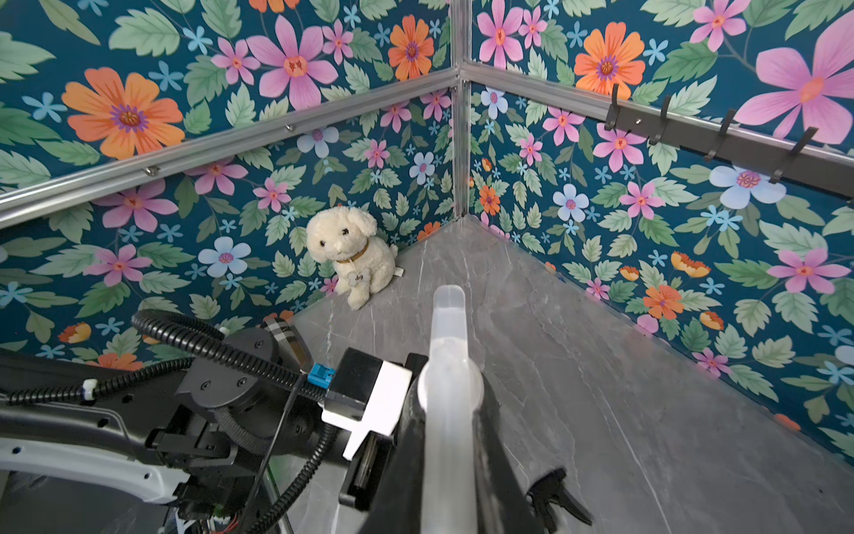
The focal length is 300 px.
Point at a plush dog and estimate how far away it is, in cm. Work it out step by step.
Location: (345, 241)
Endpoints: (320, 212), (382, 289)
Size in pixels = √((382 − 320)² + (289 − 212)²) = 99 px
True size ≈ 22.5 cm
Distance = focal length × true size / size in pixels = 300 × 22.5 / 99 = 68.2 cm
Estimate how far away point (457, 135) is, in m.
0.829
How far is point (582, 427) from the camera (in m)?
0.539
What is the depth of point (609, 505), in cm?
46.2
